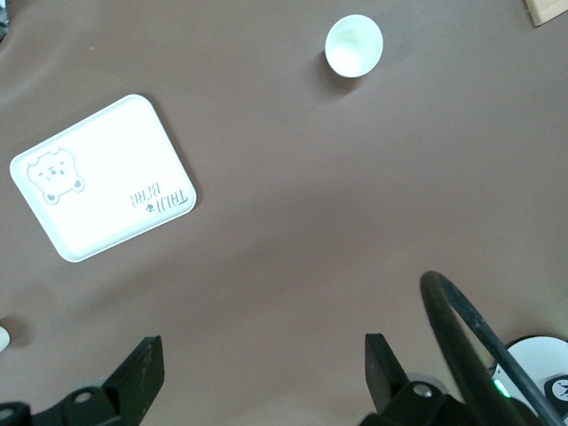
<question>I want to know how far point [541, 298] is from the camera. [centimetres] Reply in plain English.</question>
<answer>Relative to the camera, point [541, 298] sits at a depth of 59.6 centimetres.</answer>
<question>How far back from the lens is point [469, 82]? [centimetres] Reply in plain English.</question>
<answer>The range from the camera to point [469, 82] is 52.5 centimetres.</answer>
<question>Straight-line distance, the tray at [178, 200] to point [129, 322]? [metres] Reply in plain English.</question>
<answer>Going straight from the tray at [178, 200] to point [129, 322] covers 0.285 metres.</answer>
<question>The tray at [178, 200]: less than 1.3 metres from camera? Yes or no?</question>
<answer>Yes.</answer>
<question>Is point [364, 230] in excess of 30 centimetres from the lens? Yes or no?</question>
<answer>Yes.</answer>
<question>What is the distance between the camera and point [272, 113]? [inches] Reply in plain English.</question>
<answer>Relative to the camera, point [272, 113] sits at a depth of 22.2 inches.</answer>
